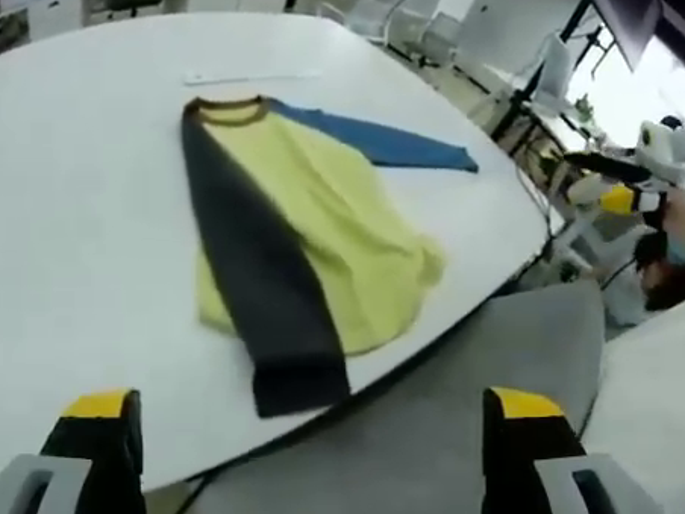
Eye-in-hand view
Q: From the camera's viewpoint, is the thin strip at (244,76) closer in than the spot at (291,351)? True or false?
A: False
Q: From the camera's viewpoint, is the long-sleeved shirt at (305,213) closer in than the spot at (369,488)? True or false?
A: False
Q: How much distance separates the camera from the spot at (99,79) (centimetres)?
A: Approximately 42.6cm
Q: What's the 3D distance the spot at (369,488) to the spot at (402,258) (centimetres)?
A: Approximately 25.6cm
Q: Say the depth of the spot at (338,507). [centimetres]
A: Approximately 21.5cm
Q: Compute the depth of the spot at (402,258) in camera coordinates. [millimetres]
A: Approximately 380mm
